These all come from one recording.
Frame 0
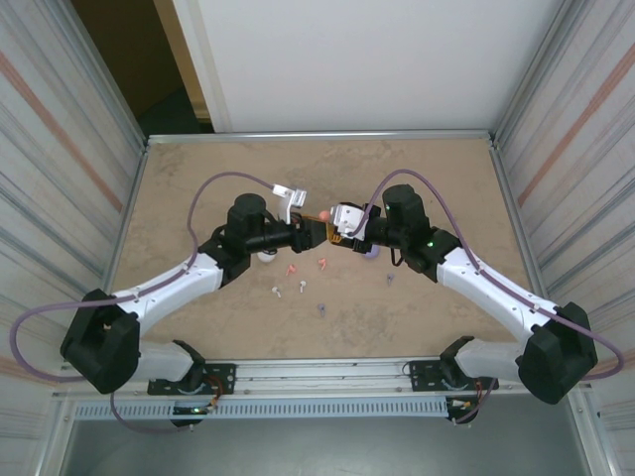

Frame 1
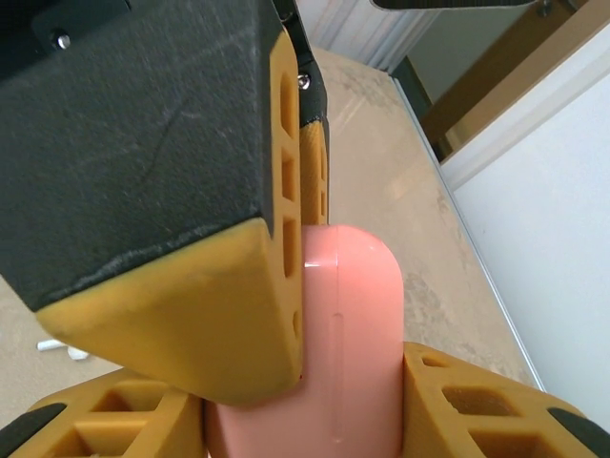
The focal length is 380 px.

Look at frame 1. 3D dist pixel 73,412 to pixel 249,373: 0.029 meters.
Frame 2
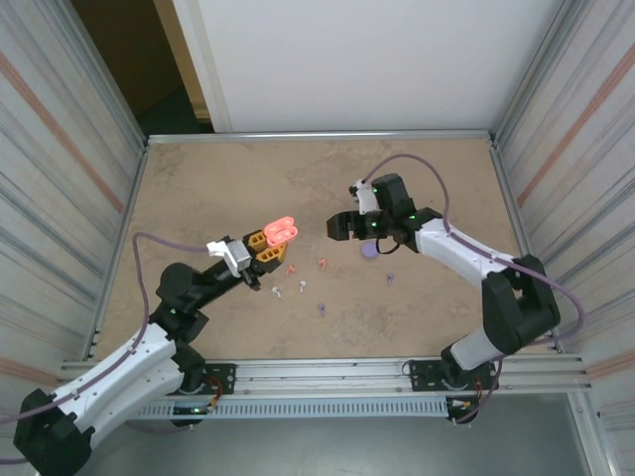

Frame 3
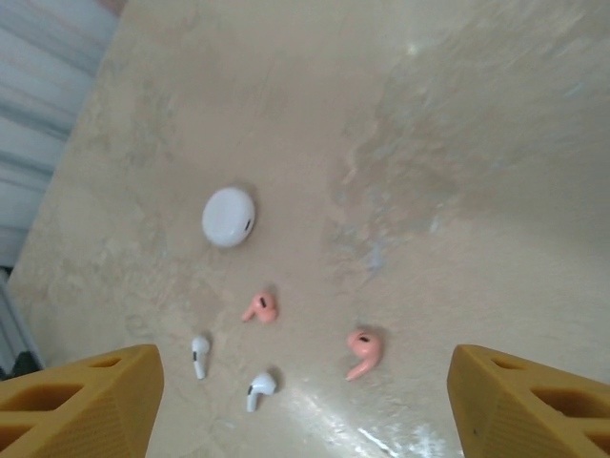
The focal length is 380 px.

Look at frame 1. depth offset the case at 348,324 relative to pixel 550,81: -0.518 meters.
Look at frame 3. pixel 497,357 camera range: 0.084 meters.
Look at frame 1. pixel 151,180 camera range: 0.057 meters.
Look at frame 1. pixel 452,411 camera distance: 0.062 meters.
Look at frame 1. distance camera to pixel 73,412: 0.062 meters.
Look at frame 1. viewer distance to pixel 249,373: 0.071 meters.
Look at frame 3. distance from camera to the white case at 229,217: 0.299 meters.
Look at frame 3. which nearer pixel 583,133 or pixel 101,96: Pixel 583,133.
